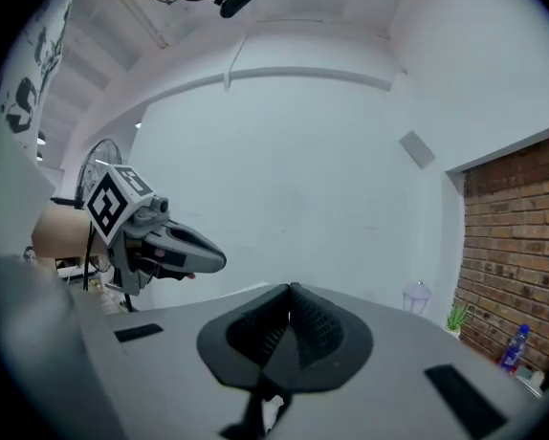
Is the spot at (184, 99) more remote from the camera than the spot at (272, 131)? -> yes
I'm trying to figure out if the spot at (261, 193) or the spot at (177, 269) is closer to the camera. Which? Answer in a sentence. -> The spot at (177, 269) is closer to the camera.
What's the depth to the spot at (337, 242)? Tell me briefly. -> Somewhere near 82.0 centimetres.
